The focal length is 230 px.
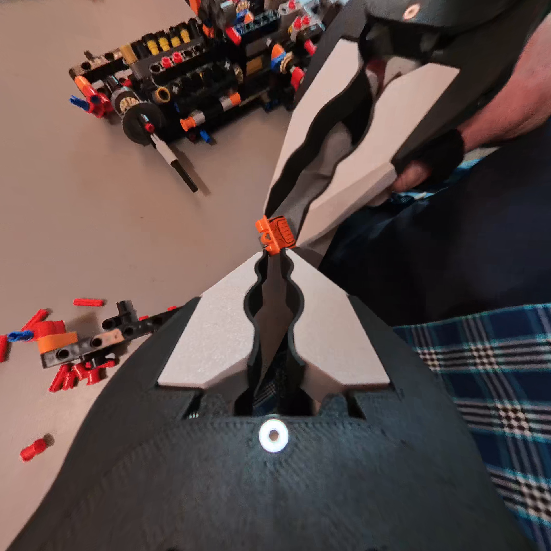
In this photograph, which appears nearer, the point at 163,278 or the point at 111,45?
the point at 163,278

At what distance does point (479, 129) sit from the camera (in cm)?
12.3

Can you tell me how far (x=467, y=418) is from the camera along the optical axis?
0.304 feet

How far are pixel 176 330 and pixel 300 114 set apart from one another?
13.7 centimetres

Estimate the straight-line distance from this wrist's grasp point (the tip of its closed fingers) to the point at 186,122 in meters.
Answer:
0.108

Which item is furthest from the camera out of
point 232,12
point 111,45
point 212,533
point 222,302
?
point 111,45

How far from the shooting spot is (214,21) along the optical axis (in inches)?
5.65

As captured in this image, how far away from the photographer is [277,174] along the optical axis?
14.4 cm

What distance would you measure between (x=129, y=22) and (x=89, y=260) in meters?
0.195

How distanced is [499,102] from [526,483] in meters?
0.163

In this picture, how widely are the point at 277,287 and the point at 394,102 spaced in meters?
0.121

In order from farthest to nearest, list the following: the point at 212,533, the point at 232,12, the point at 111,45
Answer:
the point at 111,45, the point at 232,12, the point at 212,533

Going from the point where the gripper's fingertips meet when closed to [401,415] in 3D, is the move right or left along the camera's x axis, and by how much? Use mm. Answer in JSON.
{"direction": "right", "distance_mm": 31}

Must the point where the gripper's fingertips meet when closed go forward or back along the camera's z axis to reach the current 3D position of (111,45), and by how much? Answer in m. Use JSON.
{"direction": "forward", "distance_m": 0.028}

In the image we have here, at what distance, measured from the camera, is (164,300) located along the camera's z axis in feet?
0.509

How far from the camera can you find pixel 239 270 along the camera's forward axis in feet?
0.365

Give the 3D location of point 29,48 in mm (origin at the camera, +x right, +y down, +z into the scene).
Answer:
(-180, -166, 169)

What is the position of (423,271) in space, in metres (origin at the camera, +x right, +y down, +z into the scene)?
(0.089, -0.002, 0.139)

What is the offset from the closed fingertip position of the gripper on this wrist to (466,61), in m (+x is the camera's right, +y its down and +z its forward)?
(0.077, -0.071, -0.059)

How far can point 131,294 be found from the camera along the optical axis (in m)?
0.152

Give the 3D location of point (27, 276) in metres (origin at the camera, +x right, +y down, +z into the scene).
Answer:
(-0.155, 0.000, 0.145)

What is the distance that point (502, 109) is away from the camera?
0.118 m

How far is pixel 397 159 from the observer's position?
10.5 centimetres

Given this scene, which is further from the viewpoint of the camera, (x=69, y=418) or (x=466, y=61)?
(x=69, y=418)

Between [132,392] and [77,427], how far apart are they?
0.124m

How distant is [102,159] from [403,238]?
21.9 centimetres

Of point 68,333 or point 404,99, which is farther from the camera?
point 68,333
